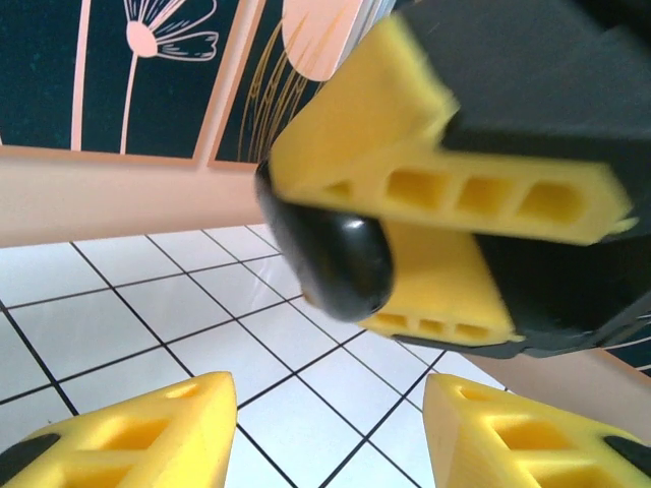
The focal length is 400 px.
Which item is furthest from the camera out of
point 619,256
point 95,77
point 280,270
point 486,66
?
point 280,270

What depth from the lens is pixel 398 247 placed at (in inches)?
5.05

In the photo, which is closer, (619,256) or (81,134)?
(619,256)

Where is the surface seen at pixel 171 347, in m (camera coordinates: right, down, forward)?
(-0.153, 0.102, 0.403)

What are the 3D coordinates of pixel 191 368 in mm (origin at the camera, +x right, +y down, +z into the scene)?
(-128, 118, 388)

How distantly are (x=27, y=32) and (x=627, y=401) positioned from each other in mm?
850

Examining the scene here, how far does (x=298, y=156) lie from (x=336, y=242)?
0.76 inches

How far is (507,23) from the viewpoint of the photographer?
70mm

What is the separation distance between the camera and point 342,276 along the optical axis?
0.084m

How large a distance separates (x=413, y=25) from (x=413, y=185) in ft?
0.095

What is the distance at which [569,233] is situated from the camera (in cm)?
7.2

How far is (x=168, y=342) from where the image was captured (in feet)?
1.334

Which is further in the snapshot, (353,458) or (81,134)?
(81,134)

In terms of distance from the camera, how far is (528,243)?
0.425ft

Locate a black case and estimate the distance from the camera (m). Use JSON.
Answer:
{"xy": [336, 253], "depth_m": 0.082}

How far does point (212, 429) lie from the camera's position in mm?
77

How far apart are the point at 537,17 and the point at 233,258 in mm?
570

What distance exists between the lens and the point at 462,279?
0.404 ft
